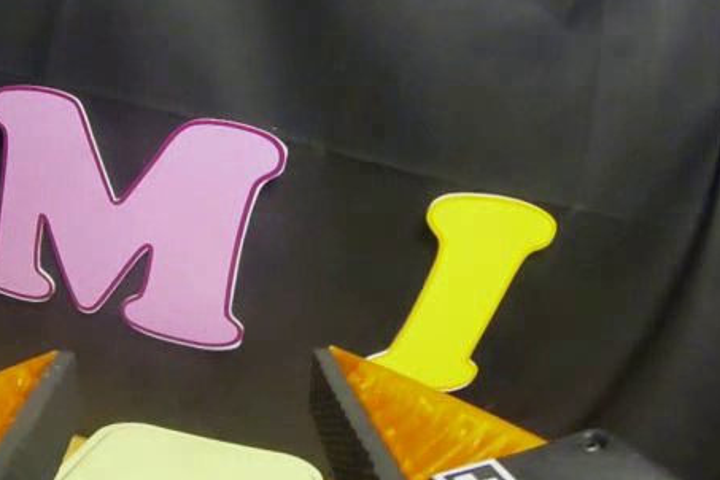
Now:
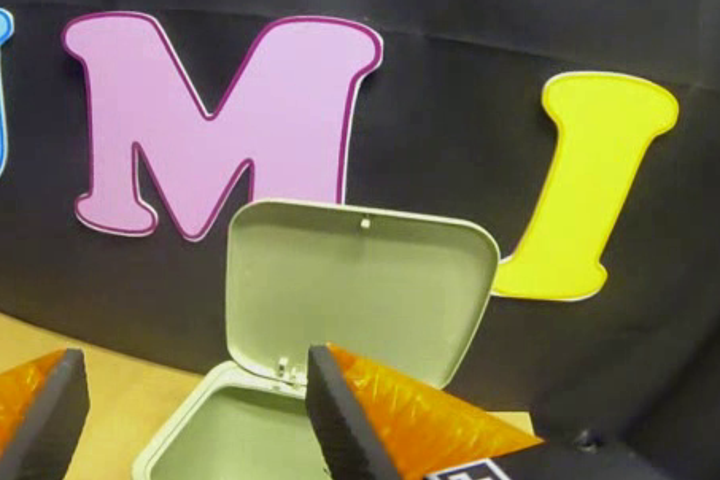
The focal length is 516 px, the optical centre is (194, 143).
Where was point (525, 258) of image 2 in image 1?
[401, 351]
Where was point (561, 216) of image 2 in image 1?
[436, 318]
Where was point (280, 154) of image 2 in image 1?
[178, 245]
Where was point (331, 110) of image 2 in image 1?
[230, 211]
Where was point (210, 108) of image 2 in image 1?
[118, 193]
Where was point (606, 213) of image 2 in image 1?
[478, 318]
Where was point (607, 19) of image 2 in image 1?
[503, 143]
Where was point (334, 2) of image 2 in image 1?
[248, 109]
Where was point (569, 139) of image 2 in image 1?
[449, 252]
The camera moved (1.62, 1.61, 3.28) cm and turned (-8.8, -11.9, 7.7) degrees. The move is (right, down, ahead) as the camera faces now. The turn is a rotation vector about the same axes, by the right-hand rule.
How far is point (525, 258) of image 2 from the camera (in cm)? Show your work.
In image 1: (401, 351)
Lens distortion: too large to triangulate
Depth ≈ 44.4 cm
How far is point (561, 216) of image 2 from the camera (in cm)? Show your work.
In image 1: (436, 318)
Lens distortion: too large to triangulate
Depth ≈ 41.5 cm
